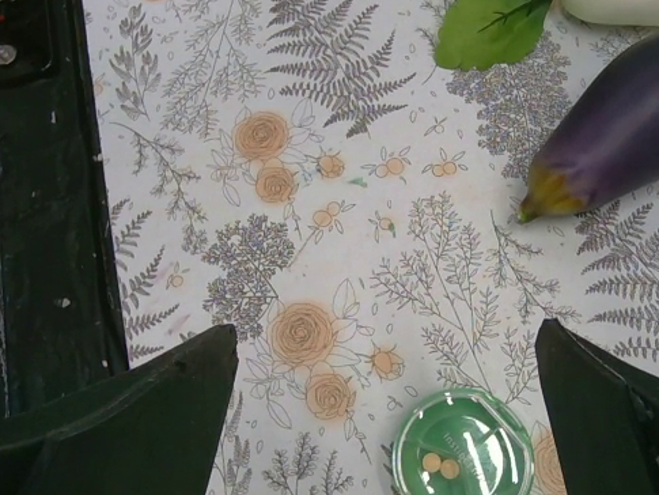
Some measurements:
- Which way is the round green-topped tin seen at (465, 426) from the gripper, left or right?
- Right
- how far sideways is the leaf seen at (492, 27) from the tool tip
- Right by 7.3 centimeters
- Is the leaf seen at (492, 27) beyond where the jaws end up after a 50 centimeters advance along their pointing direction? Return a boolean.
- False
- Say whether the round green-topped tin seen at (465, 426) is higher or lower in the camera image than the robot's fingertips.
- Lower
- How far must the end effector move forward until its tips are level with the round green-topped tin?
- About 4.1 centimeters
